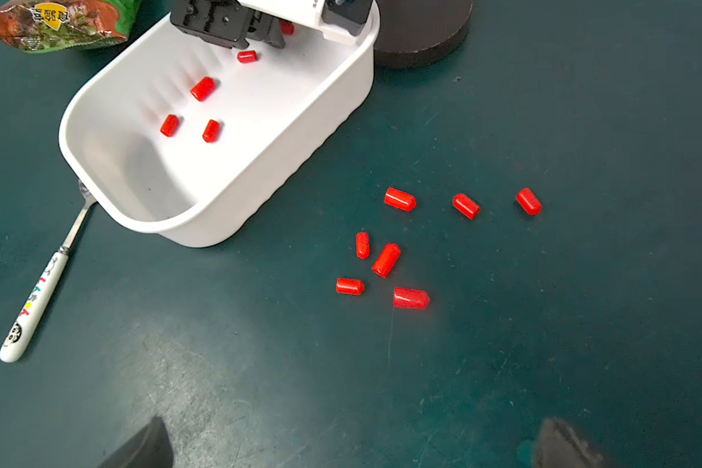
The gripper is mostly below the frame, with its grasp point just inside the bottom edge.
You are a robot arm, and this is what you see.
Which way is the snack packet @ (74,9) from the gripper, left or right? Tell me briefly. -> Confirmed: left.
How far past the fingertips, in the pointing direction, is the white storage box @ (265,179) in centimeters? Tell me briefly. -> Around 22.2 cm to go.
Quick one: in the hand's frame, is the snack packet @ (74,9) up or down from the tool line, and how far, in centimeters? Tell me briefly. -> You'd move 10.2 cm up.
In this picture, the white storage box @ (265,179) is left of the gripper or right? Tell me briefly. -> Left, as far as I can tell.
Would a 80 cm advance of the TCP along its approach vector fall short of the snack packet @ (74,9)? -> No.
